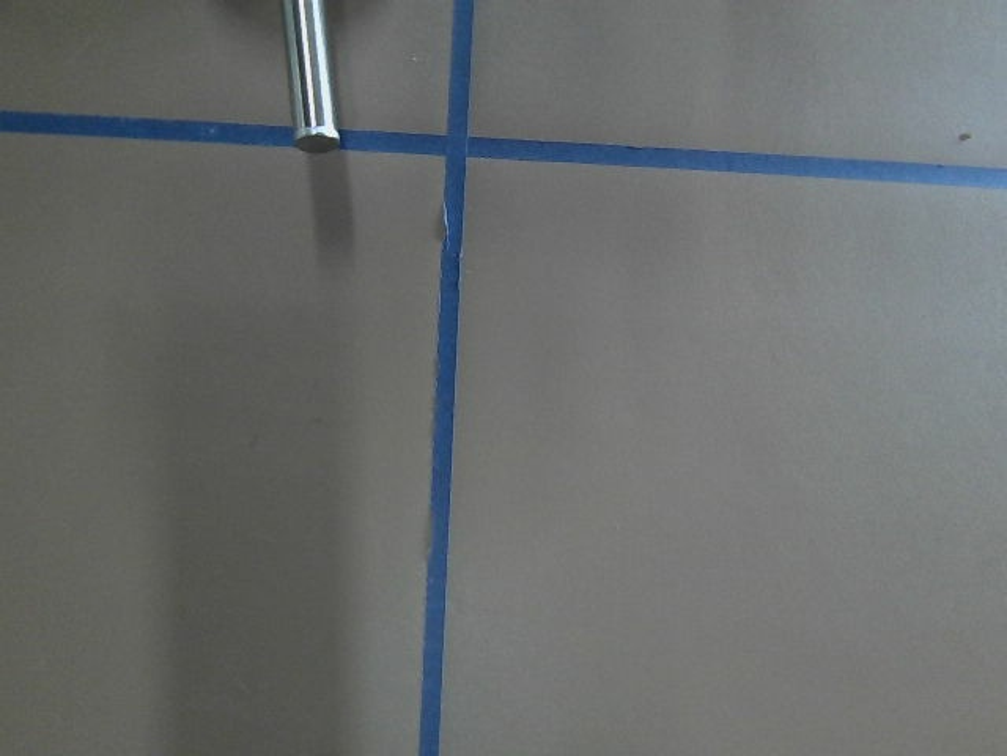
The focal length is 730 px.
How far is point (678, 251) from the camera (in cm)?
36.5
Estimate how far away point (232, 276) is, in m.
0.355
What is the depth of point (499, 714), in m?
0.365
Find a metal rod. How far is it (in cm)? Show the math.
Location: (317, 134)
Endpoints: (290, 77), (330, 74)
Size in the image = sqrt((330 - 290)^2 + (77 - 74)^2) = 40 px
True size: about 1.6 cm
Depth = focal length * true size / size in the image = 730 * 1.6 / 40 = 29.2 cm
